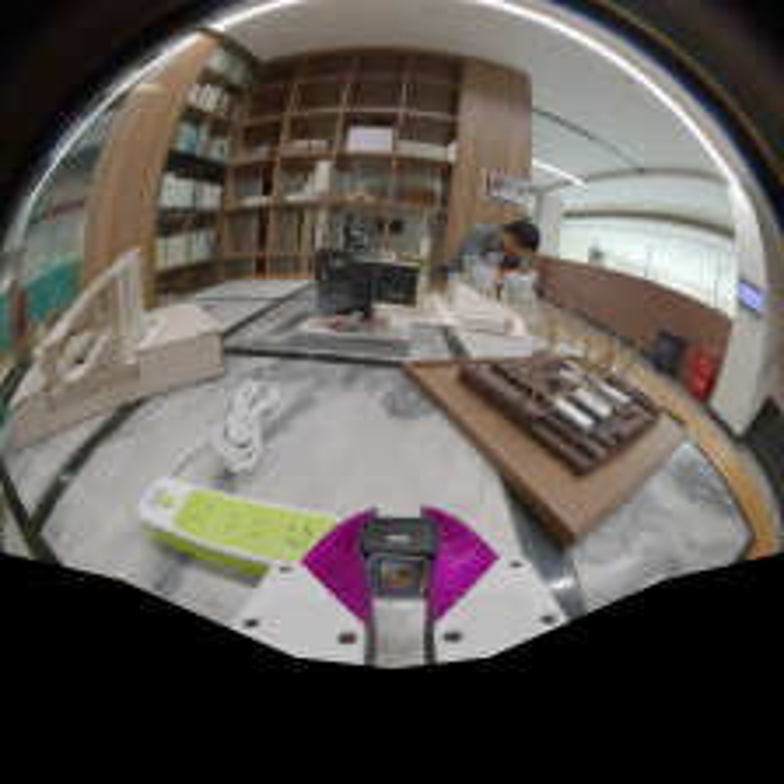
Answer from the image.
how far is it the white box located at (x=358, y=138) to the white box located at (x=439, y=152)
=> The segment joining the white box located at (x=358, y=138) and the white box located at (x=439, y=152) has a length of 1257 mm.
